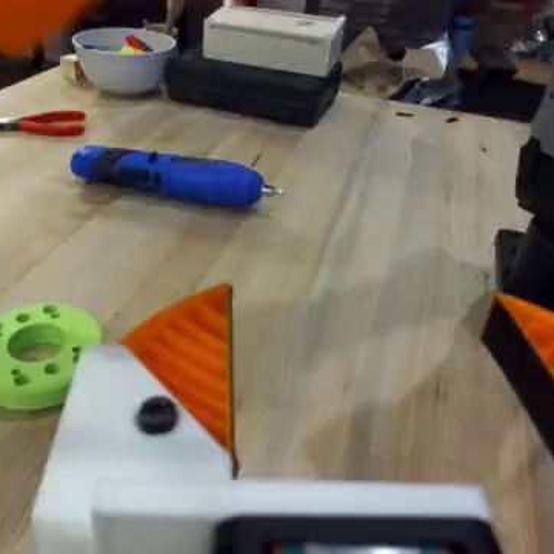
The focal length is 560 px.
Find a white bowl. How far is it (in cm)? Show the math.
Location: (125, 74)
Edge pixels: (80, 61), (165, 61)
Span in the image = 165 - 80 = 85 px
True span ~ 12.1 cm
Depth = focal length * true span / span in the image = 560 * 12.1 / 85 = 79.7 cm
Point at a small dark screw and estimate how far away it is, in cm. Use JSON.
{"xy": [159, 410], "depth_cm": 13.3}
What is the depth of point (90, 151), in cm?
59.6
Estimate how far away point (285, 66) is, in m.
0.805
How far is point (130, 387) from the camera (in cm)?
14.1
